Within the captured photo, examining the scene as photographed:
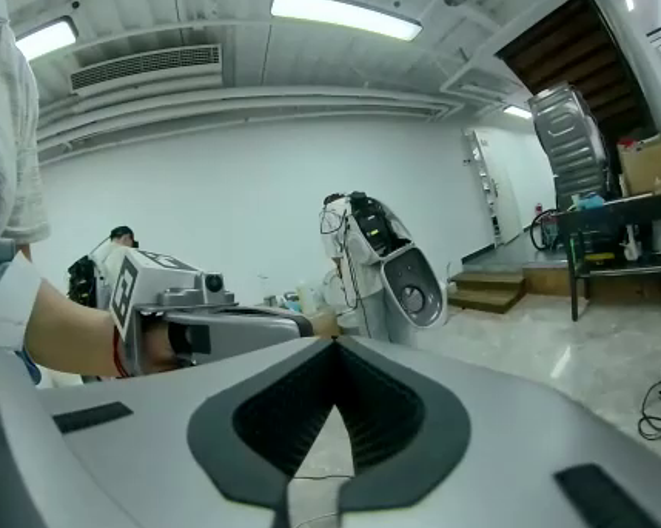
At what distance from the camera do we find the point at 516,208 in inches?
144.06

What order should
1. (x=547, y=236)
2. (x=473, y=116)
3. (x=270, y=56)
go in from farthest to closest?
(x=473, y=116) > (x=547, y=236) > (x=270, y=56)

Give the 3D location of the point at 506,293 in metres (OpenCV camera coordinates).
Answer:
(1.874, 0.379, 2.169)

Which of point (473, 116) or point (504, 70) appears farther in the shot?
point (473, 116)

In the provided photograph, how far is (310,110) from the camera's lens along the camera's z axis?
2.232 meters

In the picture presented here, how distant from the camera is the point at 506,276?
235.7cm

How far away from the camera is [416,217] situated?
284.7cm

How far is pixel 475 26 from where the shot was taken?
139.9 cm

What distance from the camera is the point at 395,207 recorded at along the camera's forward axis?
272.3 centimetres

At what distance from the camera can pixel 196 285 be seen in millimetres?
211

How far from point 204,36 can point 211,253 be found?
6.270 feet

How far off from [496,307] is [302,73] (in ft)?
10.416

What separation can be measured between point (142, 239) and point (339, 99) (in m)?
2.433

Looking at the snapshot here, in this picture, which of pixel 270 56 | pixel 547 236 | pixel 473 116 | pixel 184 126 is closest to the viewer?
pixel 270 56

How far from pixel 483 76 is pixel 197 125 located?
3.668 meters

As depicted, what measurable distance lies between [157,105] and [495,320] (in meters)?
3.587

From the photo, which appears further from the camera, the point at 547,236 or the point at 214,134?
the point at 547,236

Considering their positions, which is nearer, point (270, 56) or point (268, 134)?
point (270, 56)

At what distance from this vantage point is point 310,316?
1574mm

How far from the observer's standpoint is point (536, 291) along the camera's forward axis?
203.1 centimetres

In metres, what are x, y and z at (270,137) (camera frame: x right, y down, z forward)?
(-0.655, -1.324, 2.194)

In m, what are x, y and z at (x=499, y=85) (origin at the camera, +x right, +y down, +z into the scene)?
(2.609, -2.604, 2.374)

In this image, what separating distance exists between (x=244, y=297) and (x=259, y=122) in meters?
1.830
